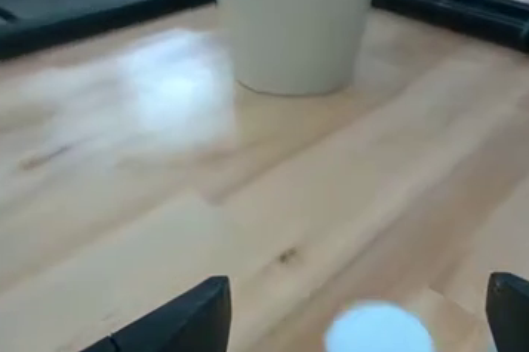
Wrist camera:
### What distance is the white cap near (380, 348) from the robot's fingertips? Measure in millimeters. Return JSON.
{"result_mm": 18}

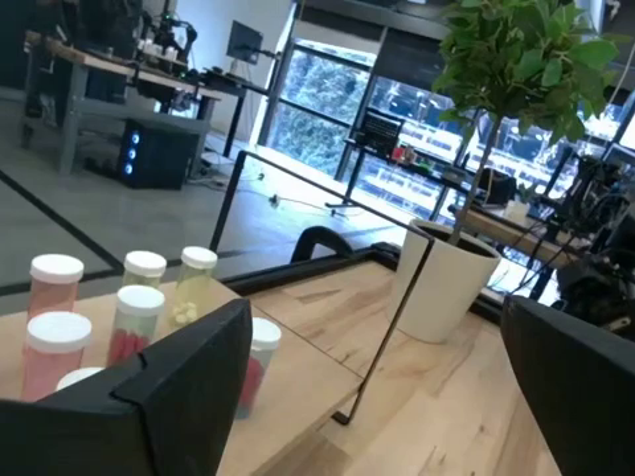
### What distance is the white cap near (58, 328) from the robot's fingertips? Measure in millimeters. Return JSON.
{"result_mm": 173}

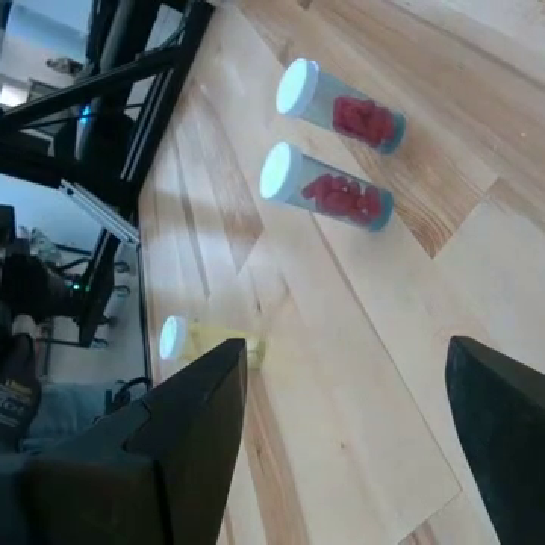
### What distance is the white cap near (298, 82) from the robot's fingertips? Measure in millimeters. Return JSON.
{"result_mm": 146}

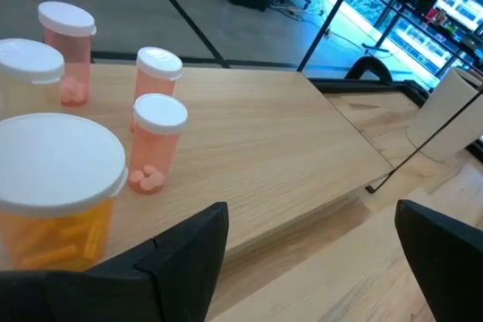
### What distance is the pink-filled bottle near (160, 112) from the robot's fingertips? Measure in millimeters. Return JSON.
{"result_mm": 96}

